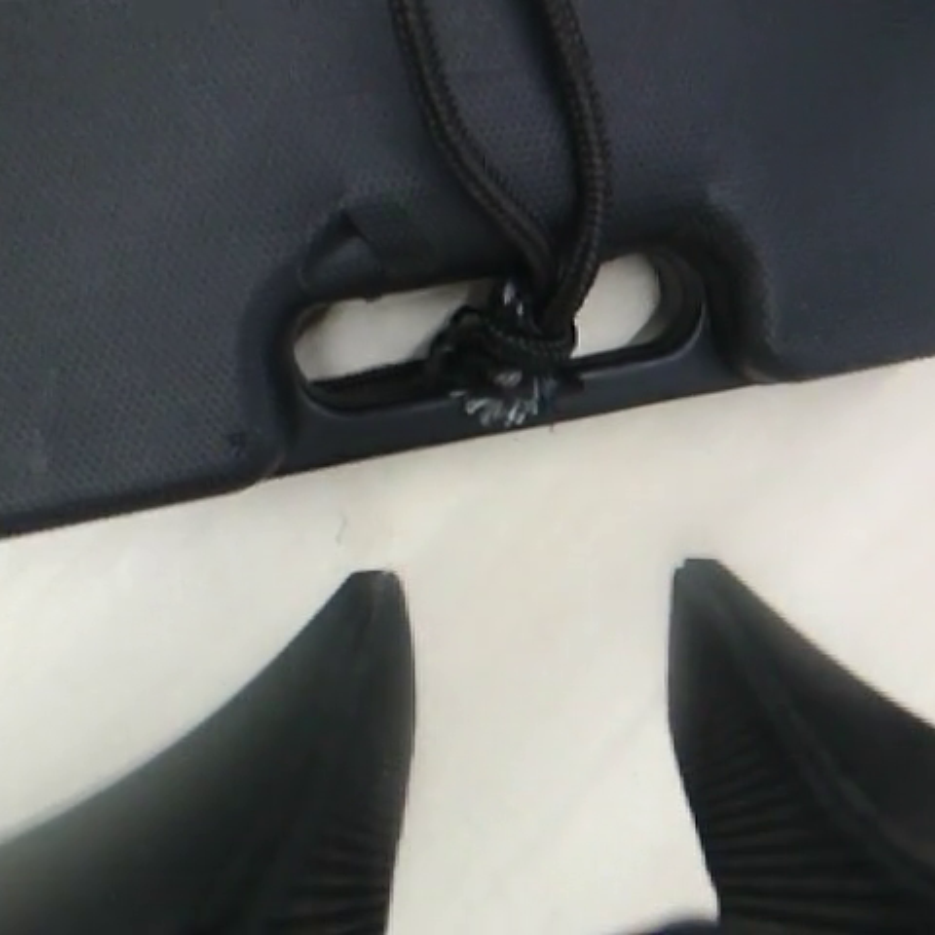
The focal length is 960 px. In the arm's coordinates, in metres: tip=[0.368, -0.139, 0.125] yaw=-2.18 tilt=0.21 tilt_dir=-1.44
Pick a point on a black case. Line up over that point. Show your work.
Black case: at (154, 176)
Where the gripper would land: (453, 424)
Gap right in the image ~ -0.063 m
Gap up in the image ~ 0.064 m
Image right, in the arm's axes = (cos(yaw), sin(yaw)) = (cos(-2.18), sin(-2.18)) = (-0.572, -0.820)
Image up, in the arm's axes = (-sin(yaw), cos(yaw)) = (0.820, -0.572)
Move = gap right * image right + gap up * image up = -0.063 * (-0.572, -0.820) + 0.064 * (0.820, -0.572) = (0.089, 0.015) m
Goal = tip + move = (0.368, -0.139) + (0.089, 0.015) = (0.457, -0.124) m
Length of the move = sqrt(0.089**2 + 0.015**2) = 0.090 m
Lined up already (within 0.02 m)? 0.090 >= 0.02, so no
